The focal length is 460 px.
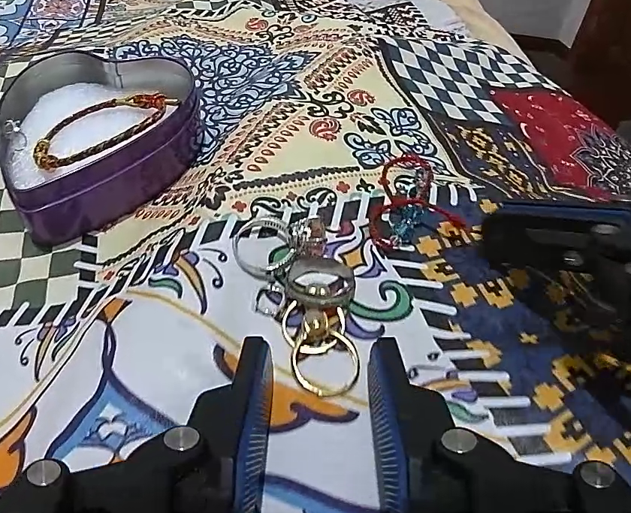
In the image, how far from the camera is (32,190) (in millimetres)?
148

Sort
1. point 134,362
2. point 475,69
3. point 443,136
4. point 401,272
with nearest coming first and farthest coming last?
1. point 134,362
2. point 401,272
3. point 443,136
4. point 475,69

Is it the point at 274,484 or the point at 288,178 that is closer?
the point at 274,484

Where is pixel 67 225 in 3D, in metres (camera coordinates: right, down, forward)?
(-0.102, -0.012, 0.171)

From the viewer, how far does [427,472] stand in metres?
0.073

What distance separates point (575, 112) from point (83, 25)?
45.5 centimetres

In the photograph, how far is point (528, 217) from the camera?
13.2cm

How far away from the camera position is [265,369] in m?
0.107

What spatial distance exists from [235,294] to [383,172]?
0.269ft

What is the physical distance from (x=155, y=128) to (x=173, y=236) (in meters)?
0.051

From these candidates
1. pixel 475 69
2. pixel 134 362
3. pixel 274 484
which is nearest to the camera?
pixel 274 484

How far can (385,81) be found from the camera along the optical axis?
9.48 inches

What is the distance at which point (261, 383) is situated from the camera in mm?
102

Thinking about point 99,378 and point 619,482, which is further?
point 99,378

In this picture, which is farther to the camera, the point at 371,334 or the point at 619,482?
the point at 371,334

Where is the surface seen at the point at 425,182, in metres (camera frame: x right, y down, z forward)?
(0.044, -0.030, 0.181)

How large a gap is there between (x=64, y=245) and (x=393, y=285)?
0.439 ft

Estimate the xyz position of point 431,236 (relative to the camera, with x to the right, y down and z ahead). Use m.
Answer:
(0.041, -0.007, 0.161)

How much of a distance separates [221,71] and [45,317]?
175 mm

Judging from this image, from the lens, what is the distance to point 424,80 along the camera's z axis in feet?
0.871

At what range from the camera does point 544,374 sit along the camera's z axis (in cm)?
11.6

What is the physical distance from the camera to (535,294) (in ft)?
0.478

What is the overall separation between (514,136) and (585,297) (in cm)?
15.5
